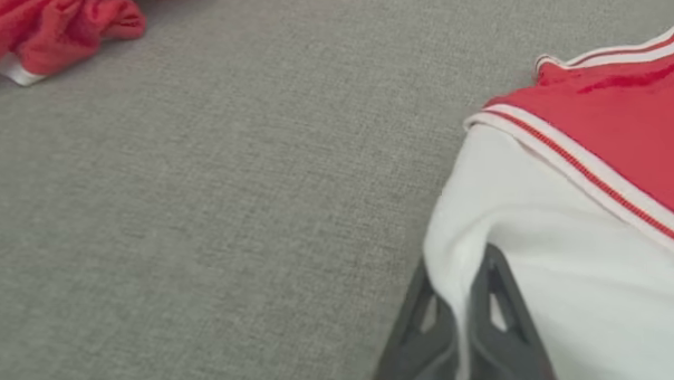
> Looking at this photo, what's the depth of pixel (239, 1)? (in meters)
0.307 m.
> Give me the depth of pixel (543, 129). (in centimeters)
16.9 cm.
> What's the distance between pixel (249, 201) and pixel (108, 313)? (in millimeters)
55 mm.
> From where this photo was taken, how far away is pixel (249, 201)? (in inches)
8.1 in.
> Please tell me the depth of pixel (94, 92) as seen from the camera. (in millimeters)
258 mm.
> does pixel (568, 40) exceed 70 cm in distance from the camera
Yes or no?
No.
